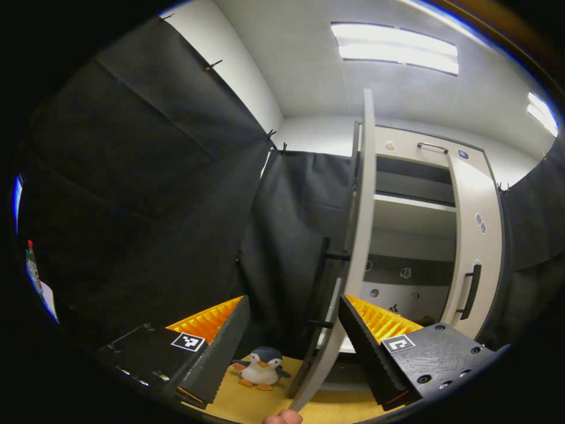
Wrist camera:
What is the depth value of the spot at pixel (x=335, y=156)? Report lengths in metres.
approximately 1.181 m
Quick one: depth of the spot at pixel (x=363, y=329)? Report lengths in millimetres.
approximately 81 mm
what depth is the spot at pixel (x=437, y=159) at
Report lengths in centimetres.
approximately 41.8 cm
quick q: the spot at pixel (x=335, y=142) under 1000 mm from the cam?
no
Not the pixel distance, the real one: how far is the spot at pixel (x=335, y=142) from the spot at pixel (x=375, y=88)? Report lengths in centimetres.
approximately 92.5 cm
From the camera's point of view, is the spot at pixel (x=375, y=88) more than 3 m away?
no
